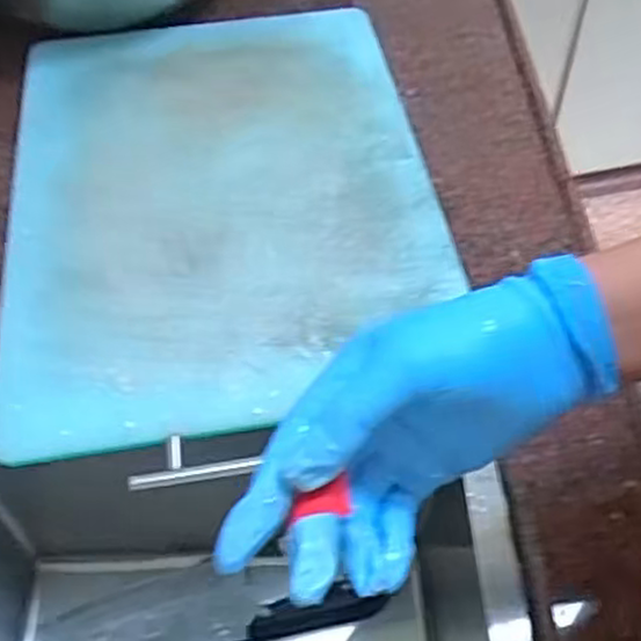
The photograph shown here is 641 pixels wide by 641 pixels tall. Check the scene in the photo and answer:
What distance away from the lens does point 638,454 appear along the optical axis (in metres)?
0.492

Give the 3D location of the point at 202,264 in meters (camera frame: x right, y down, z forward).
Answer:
(-0.084, -0.040, 0.572)

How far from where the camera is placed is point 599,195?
5.740ft

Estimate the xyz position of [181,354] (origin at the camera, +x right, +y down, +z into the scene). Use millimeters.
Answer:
(-90, 22, 527)

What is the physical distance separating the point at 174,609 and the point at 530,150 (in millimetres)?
464

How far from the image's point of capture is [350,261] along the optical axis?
574 mm

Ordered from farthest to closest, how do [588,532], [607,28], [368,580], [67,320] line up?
[607,28] → [67,320] → [588,532] → [368,580]

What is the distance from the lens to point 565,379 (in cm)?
32.9

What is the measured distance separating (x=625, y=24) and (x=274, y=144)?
41.55 inches

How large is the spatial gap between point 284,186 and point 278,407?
198 mm

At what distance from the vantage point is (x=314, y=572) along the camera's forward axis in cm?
30.3

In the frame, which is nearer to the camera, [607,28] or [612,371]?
[612,371]

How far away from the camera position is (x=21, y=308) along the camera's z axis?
1.768 ft

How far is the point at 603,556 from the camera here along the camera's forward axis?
45.7 cm

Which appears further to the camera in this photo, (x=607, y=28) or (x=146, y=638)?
(x=607, y=28)

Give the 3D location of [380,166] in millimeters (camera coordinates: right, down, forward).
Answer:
(48, -122, 636)

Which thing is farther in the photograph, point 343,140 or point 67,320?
point 343,140

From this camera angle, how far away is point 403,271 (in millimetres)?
568

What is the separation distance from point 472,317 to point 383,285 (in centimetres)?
23.3

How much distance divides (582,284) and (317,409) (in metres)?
0.119

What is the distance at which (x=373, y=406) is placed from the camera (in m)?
0.317

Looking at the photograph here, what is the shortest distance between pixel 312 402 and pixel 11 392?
0.850 ft

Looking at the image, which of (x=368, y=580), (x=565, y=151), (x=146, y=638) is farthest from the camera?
(x=565, y=151)
